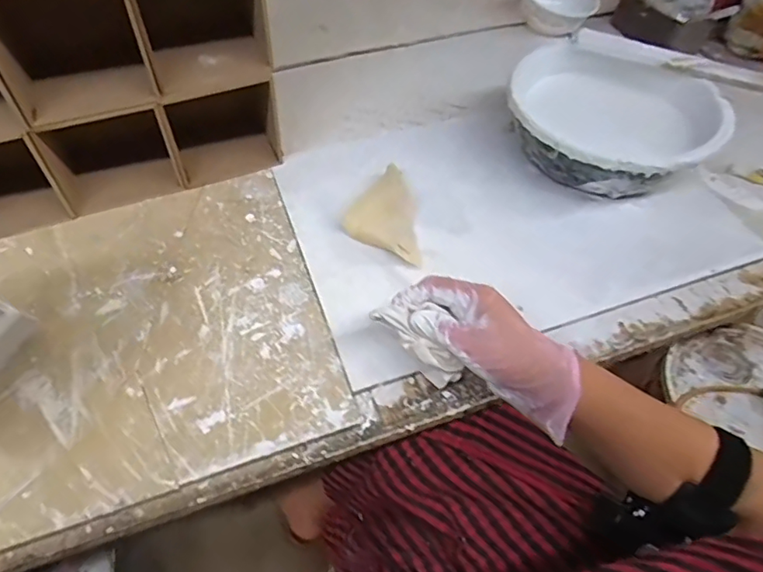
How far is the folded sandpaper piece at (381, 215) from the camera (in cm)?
52.7
